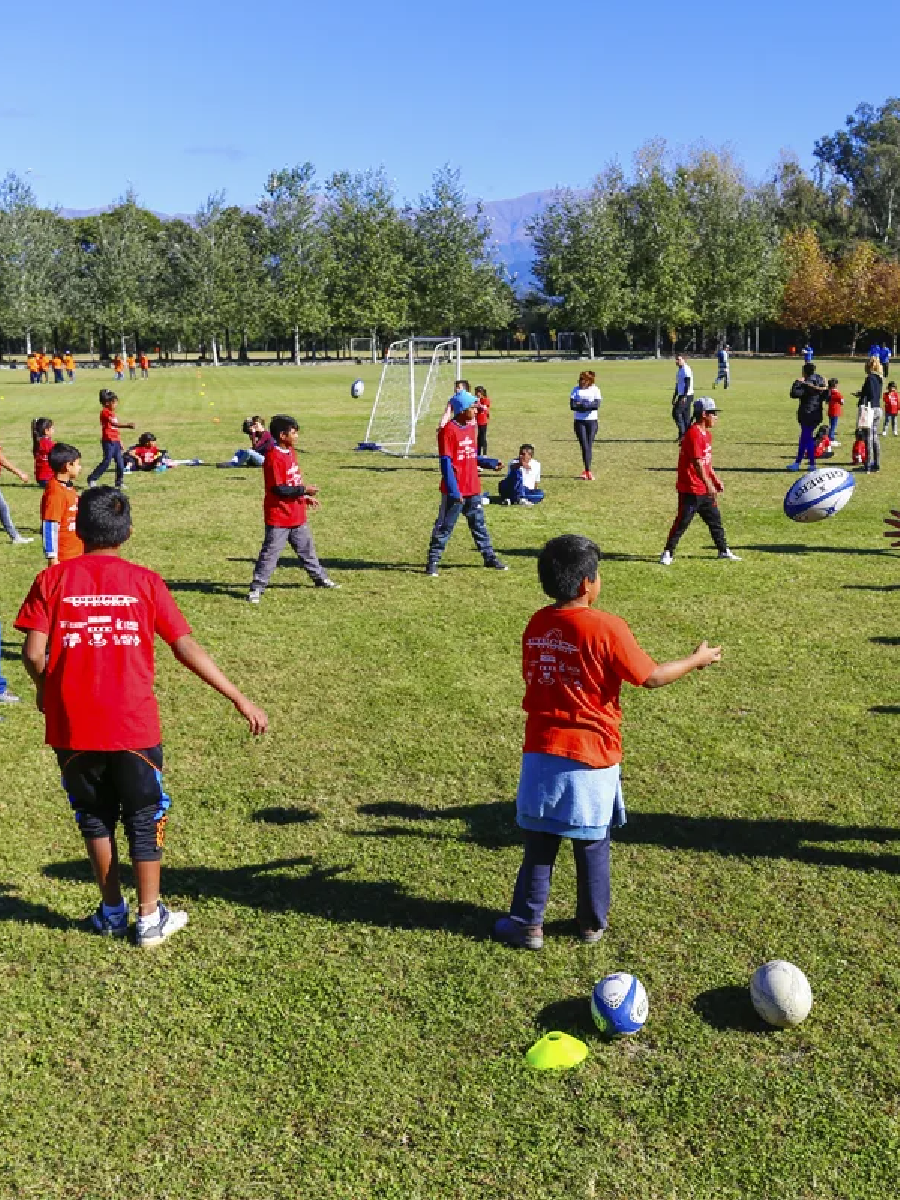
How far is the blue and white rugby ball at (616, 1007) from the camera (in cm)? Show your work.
Edges: (618, 971), (618, 1034)
Real size ≈ 28.3 cm
Size in pixels = 1034 - 971 = 63 px
Focal length ≈ 1070 px
Depth = focal length × real size / size in pixels = 1070 × 28.3 / 63 = 480.7 cm
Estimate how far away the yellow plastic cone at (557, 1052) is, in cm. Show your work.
Edges: (526, 1052), (589, 1052)
Real size ≈ 27.5 cm
Size in pixels = 589 - 526 = 63 px
Depth = focal length × real size / size in pixels = 1070 × 27.5 / 63 = 467.1 cm
